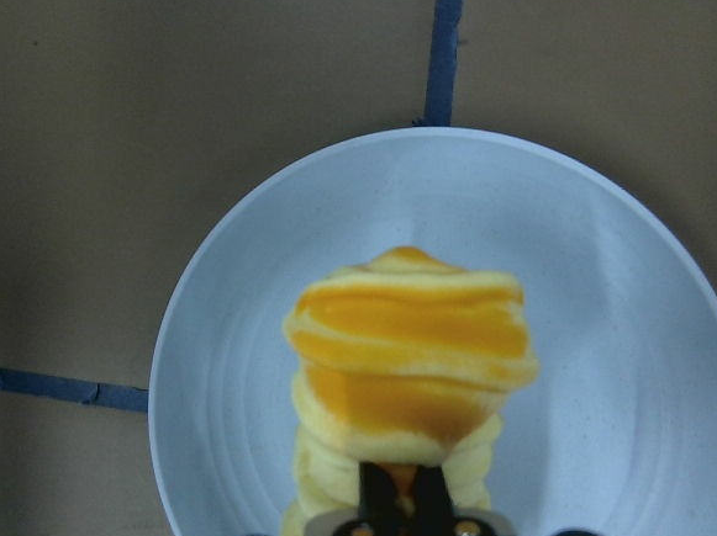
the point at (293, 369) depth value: 222mm
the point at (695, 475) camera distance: 179mm
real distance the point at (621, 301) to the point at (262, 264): 128mm
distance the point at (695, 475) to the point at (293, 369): 142mm
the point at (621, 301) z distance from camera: 195mm
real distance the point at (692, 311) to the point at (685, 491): 58mm
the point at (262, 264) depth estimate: 215mm
